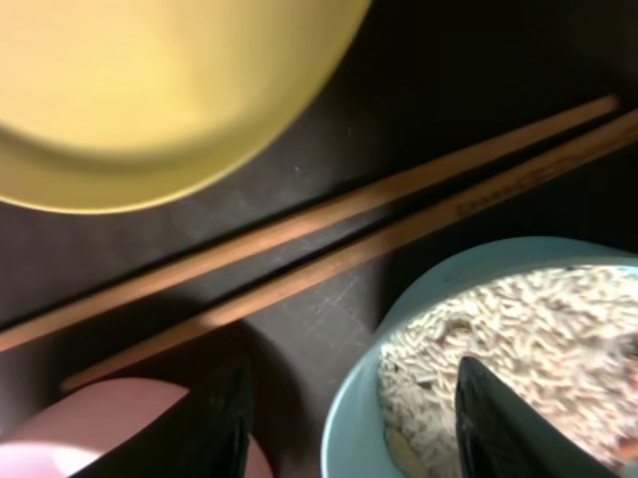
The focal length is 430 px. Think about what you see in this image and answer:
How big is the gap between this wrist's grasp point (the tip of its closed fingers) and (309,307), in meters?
0.058

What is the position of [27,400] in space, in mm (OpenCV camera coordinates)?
(-124, 69, 191)

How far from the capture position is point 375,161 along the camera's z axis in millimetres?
130

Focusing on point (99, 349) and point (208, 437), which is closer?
point (208, 437)

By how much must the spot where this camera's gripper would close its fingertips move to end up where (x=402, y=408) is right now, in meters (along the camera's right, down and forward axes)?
(0.024, 0.028, 0.062)

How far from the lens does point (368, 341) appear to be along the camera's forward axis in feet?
0.494

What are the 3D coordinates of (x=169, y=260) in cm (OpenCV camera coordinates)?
(-5.2, 0.8, 15.6)

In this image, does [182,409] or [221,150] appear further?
[221,150]

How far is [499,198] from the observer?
0.125 m

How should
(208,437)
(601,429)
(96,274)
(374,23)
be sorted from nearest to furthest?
1. (208,437)
2. (374,23)
3. (601,429)
4. (96,274)

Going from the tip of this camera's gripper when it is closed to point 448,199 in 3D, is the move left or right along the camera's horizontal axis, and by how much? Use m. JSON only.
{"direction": "right", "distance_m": 0.033}

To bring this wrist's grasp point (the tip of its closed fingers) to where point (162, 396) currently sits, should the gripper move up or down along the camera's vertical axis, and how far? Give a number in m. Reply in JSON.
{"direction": "down", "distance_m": 0.024}

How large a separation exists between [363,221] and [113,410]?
0.109 m

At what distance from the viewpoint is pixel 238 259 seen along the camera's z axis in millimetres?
149

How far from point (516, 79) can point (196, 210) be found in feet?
0.350

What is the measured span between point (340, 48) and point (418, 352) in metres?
0.101

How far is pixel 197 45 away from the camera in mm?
128

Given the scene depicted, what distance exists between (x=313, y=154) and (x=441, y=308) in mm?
66

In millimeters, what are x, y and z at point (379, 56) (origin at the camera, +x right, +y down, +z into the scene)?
(17, -52, 121)

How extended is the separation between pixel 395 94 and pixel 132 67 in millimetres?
80

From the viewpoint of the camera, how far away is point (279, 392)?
165 millimetres

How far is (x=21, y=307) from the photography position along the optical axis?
17.5cm

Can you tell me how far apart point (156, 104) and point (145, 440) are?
4.03 inches

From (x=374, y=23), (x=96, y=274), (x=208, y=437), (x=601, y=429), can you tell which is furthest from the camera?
(x=96, y=274)

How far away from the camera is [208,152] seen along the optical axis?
0.137 meters

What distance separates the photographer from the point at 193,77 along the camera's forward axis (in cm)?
13.1

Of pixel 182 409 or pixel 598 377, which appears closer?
pixel 182 409
